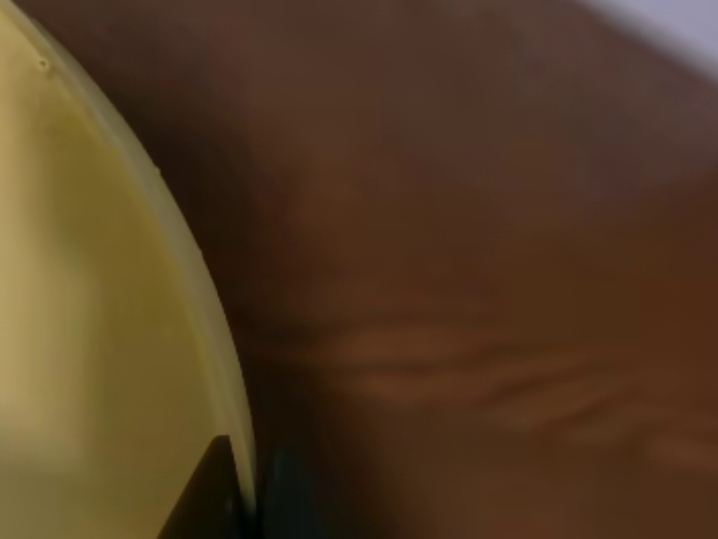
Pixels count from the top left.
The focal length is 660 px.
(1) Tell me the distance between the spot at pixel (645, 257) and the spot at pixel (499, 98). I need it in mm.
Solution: 151
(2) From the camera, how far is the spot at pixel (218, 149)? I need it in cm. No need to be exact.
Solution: 32
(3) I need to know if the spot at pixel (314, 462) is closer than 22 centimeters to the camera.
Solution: No
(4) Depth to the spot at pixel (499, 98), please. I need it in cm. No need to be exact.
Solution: 45
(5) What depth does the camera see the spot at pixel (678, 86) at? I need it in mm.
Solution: 592
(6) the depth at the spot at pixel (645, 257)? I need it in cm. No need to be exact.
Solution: 49
